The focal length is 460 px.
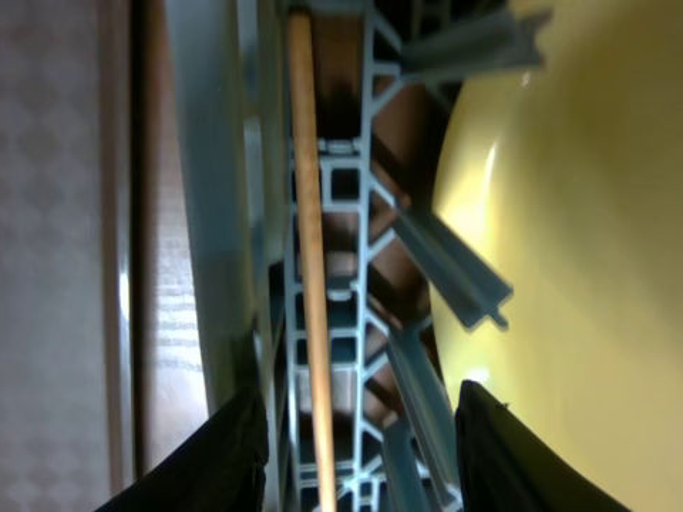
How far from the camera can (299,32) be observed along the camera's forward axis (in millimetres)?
144

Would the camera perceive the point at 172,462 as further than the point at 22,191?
No

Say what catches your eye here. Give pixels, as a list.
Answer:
- yellow plate (642,243)

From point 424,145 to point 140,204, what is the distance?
110mm

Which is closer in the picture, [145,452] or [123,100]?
[123,100]

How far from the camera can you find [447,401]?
0.481 ft

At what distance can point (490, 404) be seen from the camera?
0.080m

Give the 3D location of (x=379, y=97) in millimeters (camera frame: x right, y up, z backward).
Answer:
(13, 54, -158)

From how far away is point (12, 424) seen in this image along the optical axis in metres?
0.202

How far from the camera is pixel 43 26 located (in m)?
0.155

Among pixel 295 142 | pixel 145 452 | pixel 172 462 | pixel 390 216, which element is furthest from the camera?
pixel 145 452

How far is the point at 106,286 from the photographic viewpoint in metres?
0.186

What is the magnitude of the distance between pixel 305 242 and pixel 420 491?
0.352 ft

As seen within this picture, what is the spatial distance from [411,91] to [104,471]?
0.703 ft

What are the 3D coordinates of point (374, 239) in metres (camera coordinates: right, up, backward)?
(0.013, 0.006, -0.176)

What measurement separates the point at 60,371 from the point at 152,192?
0.293ft

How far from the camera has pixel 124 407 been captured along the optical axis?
0.671ft

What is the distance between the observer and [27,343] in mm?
191
